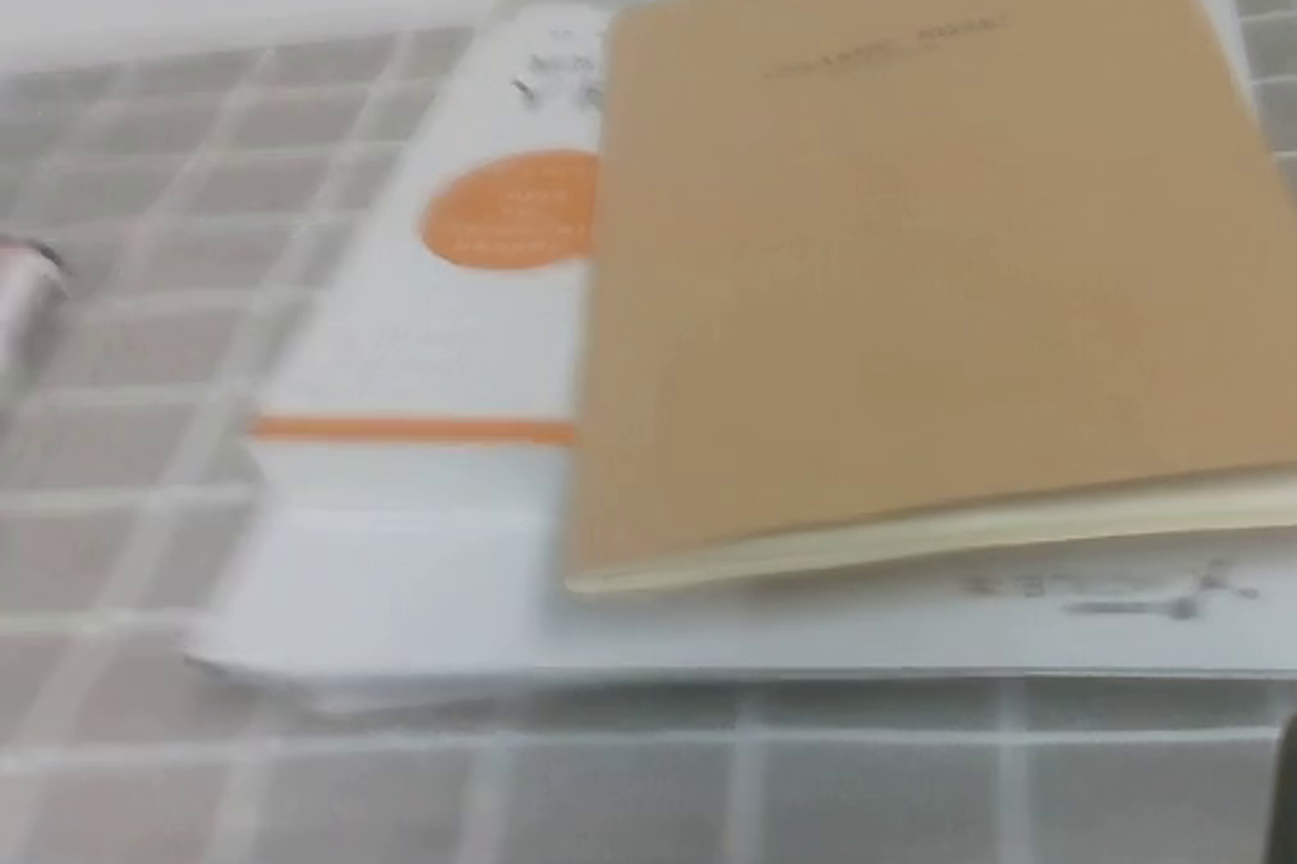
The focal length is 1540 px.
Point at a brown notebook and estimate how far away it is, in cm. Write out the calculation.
Pixel: (965, 275)
Opposite edges: (595, 275), (1294, 208)
Apparent size = √((1294 − 595)² + (275 − 208)²) = 702 px
Physical size ≈ 13.7 cm
Distance = focal length × physical size ÷ apparent size = 1540 × 13.7 ÷ 702 = 30.1 cm
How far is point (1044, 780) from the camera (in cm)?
26.6
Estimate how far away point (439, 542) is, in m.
0.30
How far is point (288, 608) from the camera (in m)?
0.29
